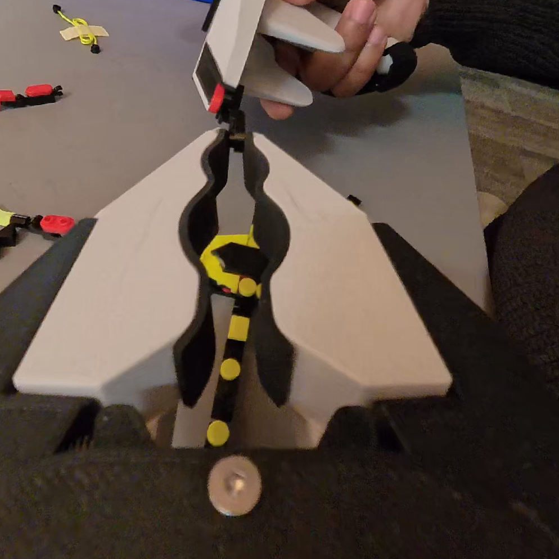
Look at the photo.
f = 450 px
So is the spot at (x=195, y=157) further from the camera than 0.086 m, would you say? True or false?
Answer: True.
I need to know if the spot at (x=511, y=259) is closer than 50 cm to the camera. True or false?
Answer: True.
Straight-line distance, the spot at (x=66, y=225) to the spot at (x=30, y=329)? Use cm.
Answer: 14.6 cm.
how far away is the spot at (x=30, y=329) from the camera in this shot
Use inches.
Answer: 2.8 in.
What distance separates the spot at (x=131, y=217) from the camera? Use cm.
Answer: 9.2 cm.
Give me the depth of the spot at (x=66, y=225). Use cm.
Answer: 20.1 cm.
